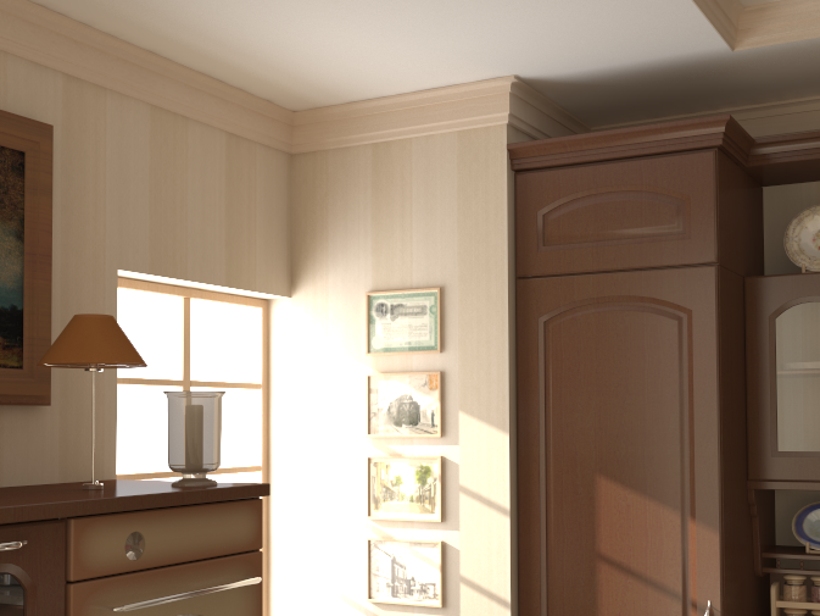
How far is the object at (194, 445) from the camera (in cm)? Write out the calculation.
Edge pixels: (195, 391), (195, 489)
Actual span ≈ 23.0 cm
Span in the image = 489 - 391 = 98 px
Focal length ≈ 1080 px
Distance from the camera = focal length × actual span / span in the image = 1080 × 23.0 / 98 = 253.5 cm
